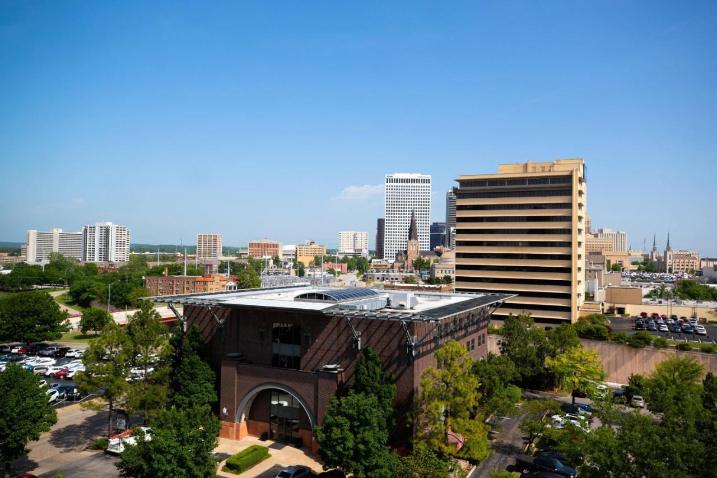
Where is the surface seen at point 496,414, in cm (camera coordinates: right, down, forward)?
(1052, 1336, 3659)

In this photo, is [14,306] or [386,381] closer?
[386,381]

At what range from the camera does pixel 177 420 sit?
25438mm

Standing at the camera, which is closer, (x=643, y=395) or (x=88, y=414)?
(x=643, y=395)

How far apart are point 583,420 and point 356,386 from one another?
1410cm

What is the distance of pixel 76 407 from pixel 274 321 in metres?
23.0

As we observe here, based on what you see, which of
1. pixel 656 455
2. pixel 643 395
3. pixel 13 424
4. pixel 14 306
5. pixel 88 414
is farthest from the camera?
pixel 14 306

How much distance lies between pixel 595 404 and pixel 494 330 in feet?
101

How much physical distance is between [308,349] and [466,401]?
41.1 feet

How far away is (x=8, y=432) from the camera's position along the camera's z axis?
27781 millimetres

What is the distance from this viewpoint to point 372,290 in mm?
46188

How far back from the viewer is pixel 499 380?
39875 mm

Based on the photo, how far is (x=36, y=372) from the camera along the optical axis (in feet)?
190

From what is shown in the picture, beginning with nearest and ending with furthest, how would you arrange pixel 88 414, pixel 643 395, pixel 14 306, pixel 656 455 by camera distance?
pixel 656 455
pixel 643 395
pixel 88 414
pixel 14 306

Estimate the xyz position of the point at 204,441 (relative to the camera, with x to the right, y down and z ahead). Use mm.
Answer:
(-7983, 10527, 24938)

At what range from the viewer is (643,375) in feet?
158

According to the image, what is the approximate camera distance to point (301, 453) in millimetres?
35531

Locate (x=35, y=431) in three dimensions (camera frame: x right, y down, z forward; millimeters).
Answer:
(-19685, 11712, 29281)

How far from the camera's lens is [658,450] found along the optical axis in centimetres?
2081

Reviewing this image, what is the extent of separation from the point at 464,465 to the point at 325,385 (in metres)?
11.2

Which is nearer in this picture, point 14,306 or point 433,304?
point 433,304

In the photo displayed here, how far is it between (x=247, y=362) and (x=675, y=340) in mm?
68339

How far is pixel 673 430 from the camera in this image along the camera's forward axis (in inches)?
882
